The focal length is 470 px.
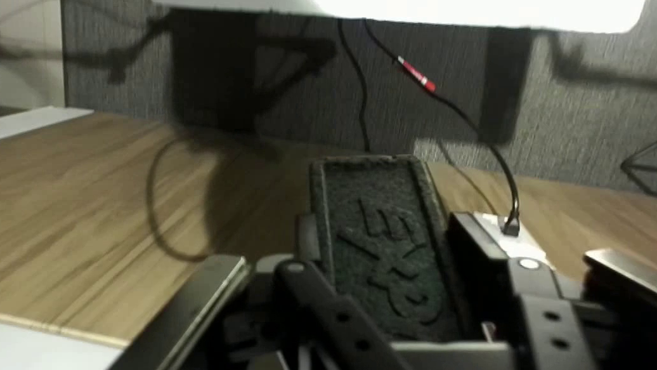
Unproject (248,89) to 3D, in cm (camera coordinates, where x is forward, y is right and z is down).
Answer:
(128.4, -22.3, -26.3)

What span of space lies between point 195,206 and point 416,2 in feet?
1.89

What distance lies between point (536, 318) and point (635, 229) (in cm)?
103.0

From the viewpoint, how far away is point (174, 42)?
1.27m

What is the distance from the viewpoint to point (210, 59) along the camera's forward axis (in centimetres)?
127.3

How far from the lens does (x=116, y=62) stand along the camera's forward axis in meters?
1.31

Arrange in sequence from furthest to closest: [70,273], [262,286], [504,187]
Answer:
1. [504,187]
2. [70,273]
3. [262,286]

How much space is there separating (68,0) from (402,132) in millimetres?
986

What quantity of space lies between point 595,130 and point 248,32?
36.20 inches

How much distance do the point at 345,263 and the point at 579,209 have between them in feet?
3.40

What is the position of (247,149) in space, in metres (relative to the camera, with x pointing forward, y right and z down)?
(1.156, -0.205, -0.089)

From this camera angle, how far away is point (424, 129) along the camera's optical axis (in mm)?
1248

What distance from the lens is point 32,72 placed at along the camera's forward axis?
1326 mm

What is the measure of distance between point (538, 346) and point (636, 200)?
128.6cm

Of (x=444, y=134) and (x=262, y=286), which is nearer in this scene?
(x=262, y=286)

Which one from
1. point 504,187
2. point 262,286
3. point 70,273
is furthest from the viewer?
point 504,187

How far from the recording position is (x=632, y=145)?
47.45 inches

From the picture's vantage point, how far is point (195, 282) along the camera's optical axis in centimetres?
11.3

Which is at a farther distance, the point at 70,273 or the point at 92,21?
the point at 92,21

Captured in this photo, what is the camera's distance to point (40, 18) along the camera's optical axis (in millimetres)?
1276

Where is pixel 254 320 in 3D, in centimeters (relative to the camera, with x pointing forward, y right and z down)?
(11.4, -1.8, 3.4)

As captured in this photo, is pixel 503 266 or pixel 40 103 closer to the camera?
pixel 503 266

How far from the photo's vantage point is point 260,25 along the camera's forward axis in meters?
1.23
